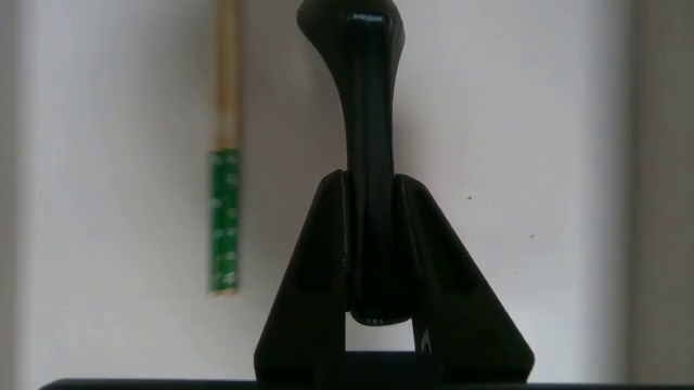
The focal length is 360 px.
Question: is the spot at 579,197 further away than 84 mm from cam
Answer: Yes.

Question: Please report the distance between the lens and the spot at 23,163. [mm] A rough figure will do. Number only.
Answer: 184

Question: What depth would a depth sensor at the camera report for the spot at 113,46? [mm] A rough figure will do. Number only.
Answer: 188

Question: Judge whether the spot at 41,119 lies more than 300 mm away from the camera.
Answer: No.

